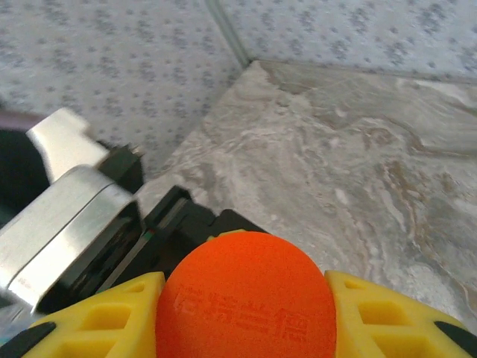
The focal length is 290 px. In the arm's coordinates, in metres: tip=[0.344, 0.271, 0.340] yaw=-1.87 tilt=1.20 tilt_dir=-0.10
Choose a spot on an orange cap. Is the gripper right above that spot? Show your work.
Orange cap: at (246, 298)
Spot straight below the gripper: (242, 289)
Offset right in the image ≈ 0.008 m
Offset up in the image ≈ -0.008 m
Image right, in the arm's axes = (cos(yaw), sin(yaw)) = (cos(-1.87), sin(-1.87)) = (-0.295, -0.956)
Image up, in the arm's axes = (-sin(yaw), cos(yaw)) = (0.956, -0.295)
Move = offset right · image right + offset up · image up = 0.008 · (-0.295, -0.956) + (-0.008) · (0.956, -0.295) = (-0.010, -0.005) m
Target = tip + move = (0.344, 0.271) + (-0.010, -0.005) = (0.334, 0.266) m
Distance to move = √((-0.010)² + (-0.005)²) = 0.011 m
Lined up (within 0.02 m)? 0.011 < 0.02, so yes
